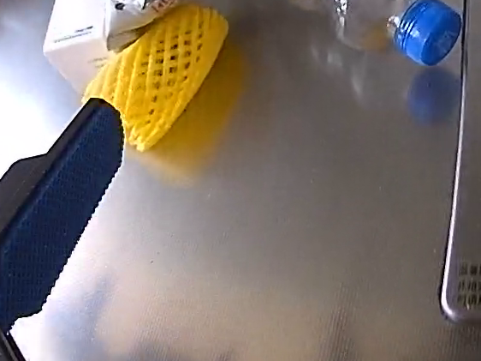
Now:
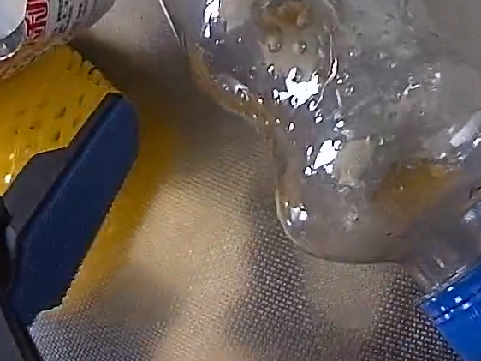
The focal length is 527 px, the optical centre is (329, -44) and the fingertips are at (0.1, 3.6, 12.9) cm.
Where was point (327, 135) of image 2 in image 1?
out of view
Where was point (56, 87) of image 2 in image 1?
[194, 16]
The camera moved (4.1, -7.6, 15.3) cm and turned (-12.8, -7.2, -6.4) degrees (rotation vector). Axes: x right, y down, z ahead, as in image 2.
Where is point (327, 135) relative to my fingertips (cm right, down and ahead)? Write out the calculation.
Match in image 1: out of view, so can't triangulate
Depth ≈ 9.4 cm
Right of the camera = (x - centre x) * depth / focal length = (327 - 329) * 9.4 / 527 = 0.0 cm
Down from the camera = (y - centre y) * depth / focal length = (135 - (-44)) * 9.4 / 527 = 3.2 cm
From the fingertips = (right, down, depth) - fingertips = (0.0, 3.2, 9.4) - (0.1, 3.6, 12.9) = (-0.1, -0.4, -3.5) cm
Between the fingers? maybe
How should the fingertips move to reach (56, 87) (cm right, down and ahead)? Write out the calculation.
Match in image 1: (194, 16)
Lens distortion: too large to triangulate
Depth ≈ 13.5 cm
Right of the camera ≈ -7.9 cm
Down from the camera ≈ 3.8 cm
From the fingertips = (right, down, depth) - fingertips = (-7.9, 3.8, 13.5) - (0.1, 3.6, 12.9) = (-8.0, 0.2, 0.6) cm
Between the fingers? no
